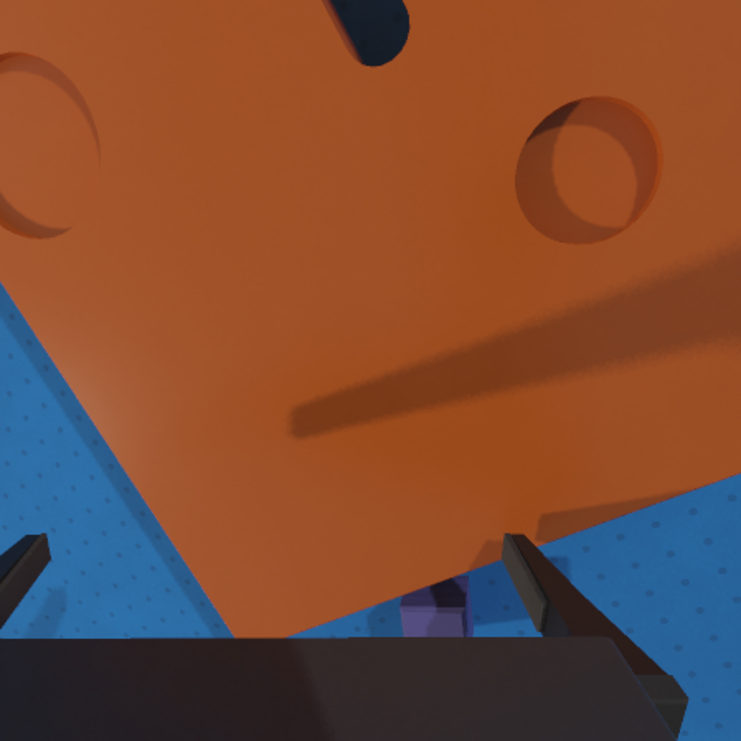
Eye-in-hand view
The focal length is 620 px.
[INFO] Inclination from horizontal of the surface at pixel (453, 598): 90°
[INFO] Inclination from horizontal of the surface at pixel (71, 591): 0°
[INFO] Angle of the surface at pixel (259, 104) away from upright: 90°
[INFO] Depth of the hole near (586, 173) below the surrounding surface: 5mm
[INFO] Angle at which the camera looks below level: 72°
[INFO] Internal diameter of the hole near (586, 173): 28mm
